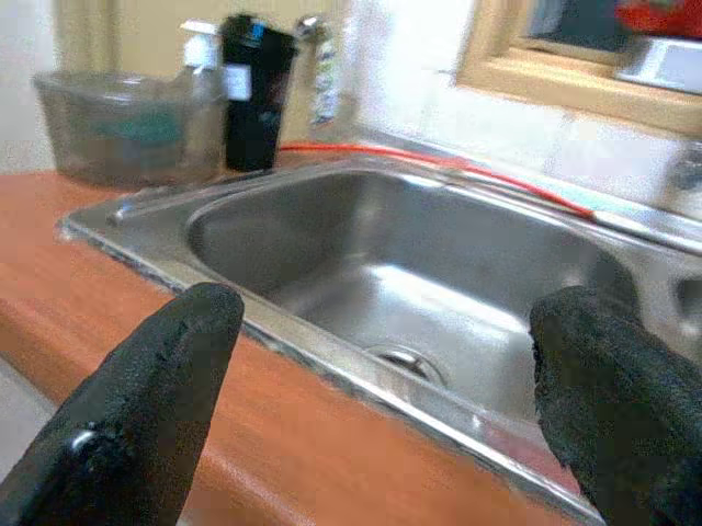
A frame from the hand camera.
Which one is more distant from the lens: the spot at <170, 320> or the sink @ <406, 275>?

The sink @ <406, 275>

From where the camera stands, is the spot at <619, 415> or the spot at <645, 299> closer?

The spot at <619, 415>

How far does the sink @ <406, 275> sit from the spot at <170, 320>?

About 547 mm

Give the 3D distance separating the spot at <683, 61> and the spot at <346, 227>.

About 446 mm

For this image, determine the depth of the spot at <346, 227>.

About 581 mm

